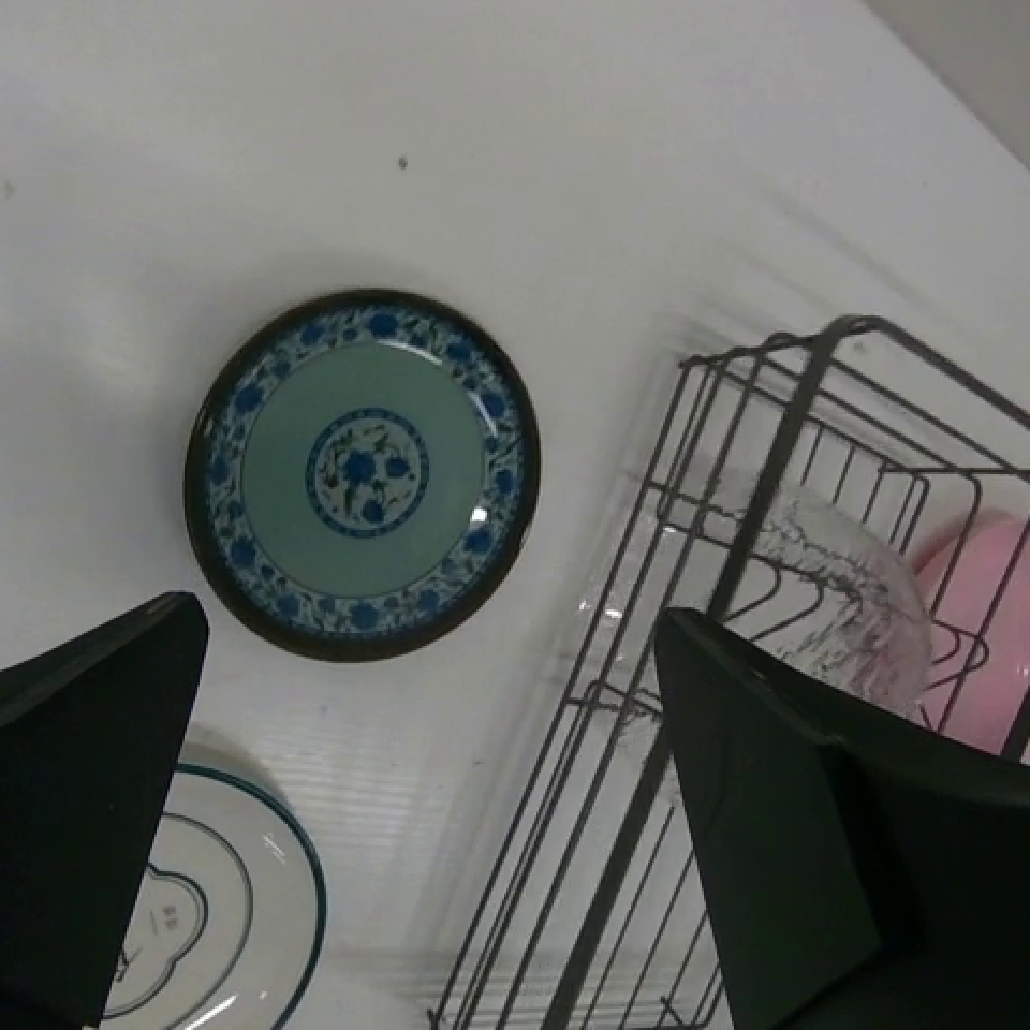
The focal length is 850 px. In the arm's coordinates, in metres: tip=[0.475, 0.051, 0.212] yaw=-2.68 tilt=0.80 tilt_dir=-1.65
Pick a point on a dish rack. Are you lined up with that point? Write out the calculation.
Dish rack: pixel (591, 934)
Going straight down, the gripper lands at: (207, 470)
Offset right in the picture: about 0.117 m
Offset up in the picture: about -0.176 m
Picture right, in the arm's axes = (cos(yaw), sin(yaw)) = (cos(-2.68), sin(-2.68)) = (-0.895, -0.445)
Picture up, in the arm's axes = (-sin(yaw), cos(yaw)) = (0.445, -0.895)
Move = offset right * picture right + offset up * picture up = 0.117 * (-0.895, -0.445) + (-0.176) * (0.445, -0.895) = (-0.183, 0.105) m
New position = tip + move = (0.475, 0.051) + (-0.183, 0.105) = (0.292, 0.156) m
Distance to move = sqrt((-0.183)^2 + 0.105^2) = 0.211 m
Lined up (within 0.02 m)? 0.211 >= 0.02, so no
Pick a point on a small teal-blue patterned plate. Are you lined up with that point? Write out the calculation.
Small teal-blue patterned plate: pixel (361, 481)
Going straight down, the gripper lands at: (207, 470)
Offset right in the picture: about 0.063 m
Offset up in the picture: about -0.010 m
Picture right, in the arm's axes = (cos(yaw), sin(yaw)) = (cos(-2.68), sin(-2.68)) = (-0.895, -0.445)
Picture up, in the arm's axes = (-sin(yaw), cos(yaw)) = (0.445, -0.895)
Move = offset right * picture right + offset up * picture up = 0.063 * (-0.895, -0.445) + (-0.010) * (0.445, -0.895) = (-0.061, -0.019) m
New position = tip + move = (0.475, 0.051) + (-0.061, -0.019) = (0.414, 0.032) m
Distance to move = sqrt((-0.061)^2 + (-0.019)^2) = 0.064 m
Lined up (within 0.02 m)? 0.064 >= 0.02, so no
